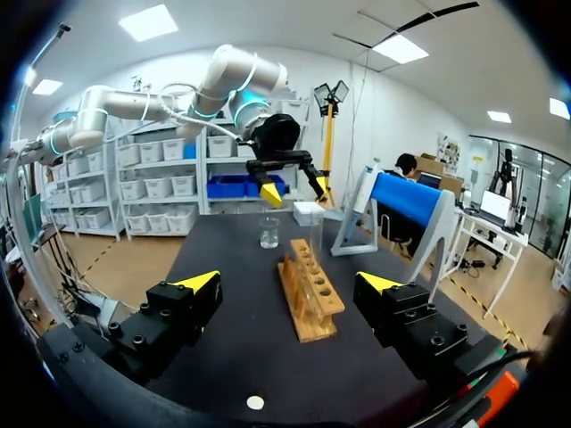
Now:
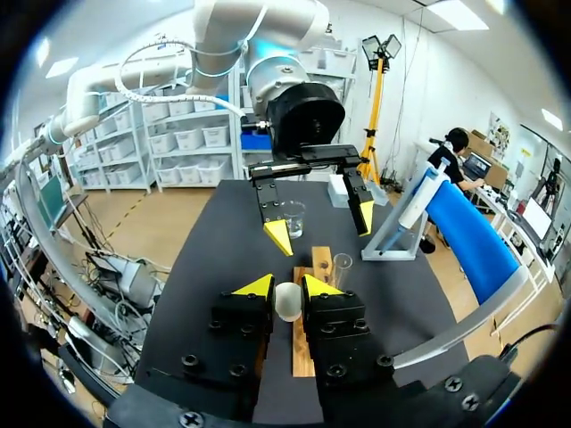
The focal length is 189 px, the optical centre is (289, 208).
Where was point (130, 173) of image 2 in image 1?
[100, 218]
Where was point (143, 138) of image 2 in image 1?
[113, 183]
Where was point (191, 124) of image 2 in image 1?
[159, 173]
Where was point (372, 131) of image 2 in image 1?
[326, 172]
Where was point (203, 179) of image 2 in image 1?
[172, 228]
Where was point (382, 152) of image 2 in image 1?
[338, 192]
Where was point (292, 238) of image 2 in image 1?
[269, 247]
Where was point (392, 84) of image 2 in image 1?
[341, 127]
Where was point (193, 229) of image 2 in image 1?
[182, 248]
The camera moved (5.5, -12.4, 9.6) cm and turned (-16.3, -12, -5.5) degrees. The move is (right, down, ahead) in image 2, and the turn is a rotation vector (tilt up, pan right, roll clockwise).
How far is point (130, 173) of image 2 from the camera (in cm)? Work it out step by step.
In image 1: (100, 218)
Lens distortion: too large to triangulate
Estimated depth: about 204.5 cm
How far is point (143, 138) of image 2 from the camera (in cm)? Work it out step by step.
In image 1: (113, 183)
Lens distortion: too large to triangulate
Estimated depth: about 189.5 cm
